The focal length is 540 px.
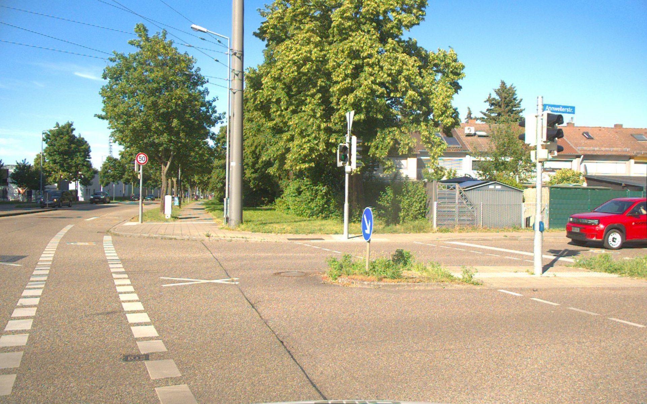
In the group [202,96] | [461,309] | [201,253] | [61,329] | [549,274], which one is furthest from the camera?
[202,96]

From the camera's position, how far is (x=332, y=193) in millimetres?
31128

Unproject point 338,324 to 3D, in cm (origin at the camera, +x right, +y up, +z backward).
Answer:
(11, -141, -639)

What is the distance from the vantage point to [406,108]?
21.9 m

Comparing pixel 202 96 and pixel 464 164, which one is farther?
pixel 464 164

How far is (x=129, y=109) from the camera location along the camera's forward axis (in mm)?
37656

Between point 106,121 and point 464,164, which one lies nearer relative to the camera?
point 106,121

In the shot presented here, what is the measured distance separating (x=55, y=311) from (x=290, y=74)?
14064 millimetres

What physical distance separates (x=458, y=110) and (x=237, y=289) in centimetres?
1799

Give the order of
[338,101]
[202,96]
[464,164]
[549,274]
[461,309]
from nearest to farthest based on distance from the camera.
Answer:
[461,309] < [549,274] < [338,101] < [202,96] < [464,164]

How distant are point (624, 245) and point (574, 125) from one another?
128 ft

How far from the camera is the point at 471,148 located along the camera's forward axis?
47.2m

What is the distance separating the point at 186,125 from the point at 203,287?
32.8 metres

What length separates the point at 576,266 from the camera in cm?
1230

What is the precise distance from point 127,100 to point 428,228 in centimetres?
2761

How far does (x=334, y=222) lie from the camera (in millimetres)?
24850

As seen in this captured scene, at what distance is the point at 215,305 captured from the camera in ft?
24.7

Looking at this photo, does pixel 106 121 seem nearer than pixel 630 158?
Yes

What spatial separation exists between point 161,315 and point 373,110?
49.4 ft

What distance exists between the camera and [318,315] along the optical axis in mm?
6980

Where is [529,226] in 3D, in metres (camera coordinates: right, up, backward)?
(8.36, -1.09, -22.61)

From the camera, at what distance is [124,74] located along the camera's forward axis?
3626 centimetres

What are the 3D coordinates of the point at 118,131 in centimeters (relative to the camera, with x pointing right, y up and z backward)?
(-1411, 431, -3650)
